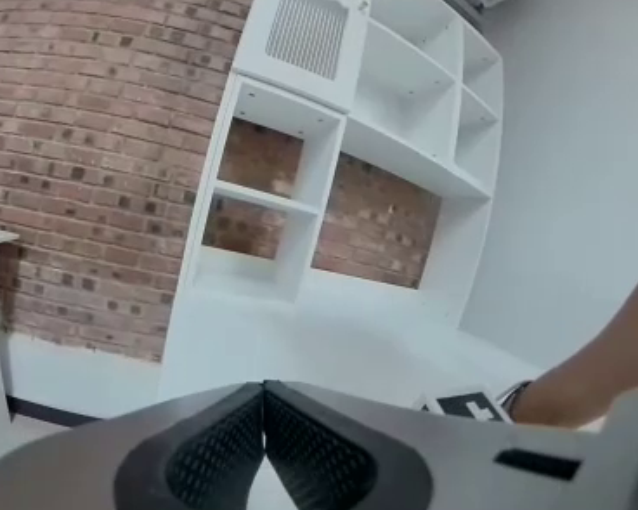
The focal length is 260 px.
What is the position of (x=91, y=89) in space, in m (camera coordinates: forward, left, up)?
(0.523, 0.680, 0.529)

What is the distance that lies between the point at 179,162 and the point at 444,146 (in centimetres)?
86.2

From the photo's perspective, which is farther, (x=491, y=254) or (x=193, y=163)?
(x=491, y=254)

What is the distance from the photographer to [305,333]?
53.1 centimetres

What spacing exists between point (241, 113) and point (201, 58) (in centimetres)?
29.4

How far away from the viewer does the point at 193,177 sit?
29.05 inches

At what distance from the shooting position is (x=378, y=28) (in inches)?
24.26

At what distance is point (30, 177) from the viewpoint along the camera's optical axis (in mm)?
480

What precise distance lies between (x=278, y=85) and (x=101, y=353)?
1007 mm

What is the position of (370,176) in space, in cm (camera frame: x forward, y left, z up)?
(104.5, -21.2, 31.5)

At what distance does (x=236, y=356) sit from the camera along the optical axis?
1.203ft

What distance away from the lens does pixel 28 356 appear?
20.55 inches

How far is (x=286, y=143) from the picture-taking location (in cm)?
85.8

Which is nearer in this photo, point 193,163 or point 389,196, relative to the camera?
point 193,163

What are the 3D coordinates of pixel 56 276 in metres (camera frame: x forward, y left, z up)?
(0.575, 0.833, -0.082)

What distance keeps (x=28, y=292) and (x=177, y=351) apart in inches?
30.73

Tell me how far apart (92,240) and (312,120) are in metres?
0.757

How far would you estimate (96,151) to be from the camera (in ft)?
1.890

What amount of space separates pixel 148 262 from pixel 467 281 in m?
1.152

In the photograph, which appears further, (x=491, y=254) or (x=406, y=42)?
(x=491, y=254)

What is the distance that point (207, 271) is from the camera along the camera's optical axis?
0.690m
